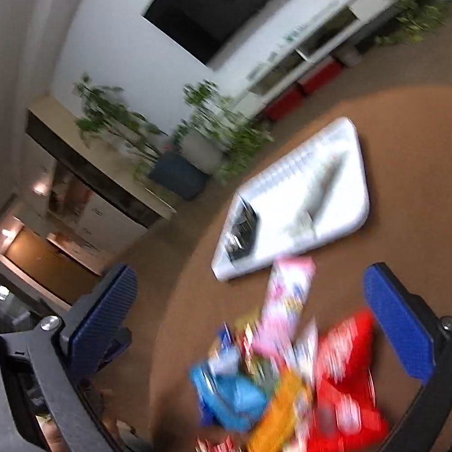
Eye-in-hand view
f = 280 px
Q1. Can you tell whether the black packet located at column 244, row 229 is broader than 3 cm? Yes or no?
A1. yes

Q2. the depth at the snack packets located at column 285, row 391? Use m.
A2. About 0.193 m.

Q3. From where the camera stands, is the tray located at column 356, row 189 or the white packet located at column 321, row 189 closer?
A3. Going with the tray.

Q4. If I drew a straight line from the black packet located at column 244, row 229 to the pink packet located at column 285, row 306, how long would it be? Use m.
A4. They're about 0.182 m apart.

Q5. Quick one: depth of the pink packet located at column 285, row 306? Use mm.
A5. The camera is 286 mm from the pink packet located at column 285, row 306.

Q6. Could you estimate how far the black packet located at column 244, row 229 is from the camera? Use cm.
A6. 45.0 cm, roughly.

